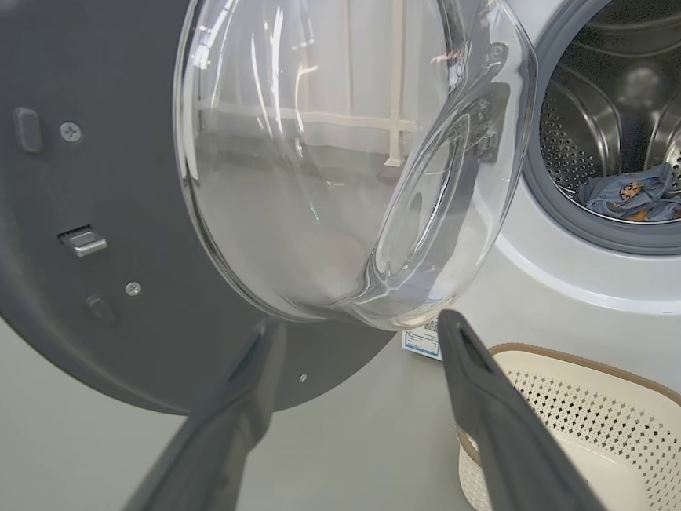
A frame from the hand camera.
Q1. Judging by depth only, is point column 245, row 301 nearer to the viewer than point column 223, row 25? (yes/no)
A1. no

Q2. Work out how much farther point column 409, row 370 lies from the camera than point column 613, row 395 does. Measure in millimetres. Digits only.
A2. 196

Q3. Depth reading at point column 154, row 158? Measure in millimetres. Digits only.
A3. 177

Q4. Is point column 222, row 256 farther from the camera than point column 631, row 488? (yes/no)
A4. no

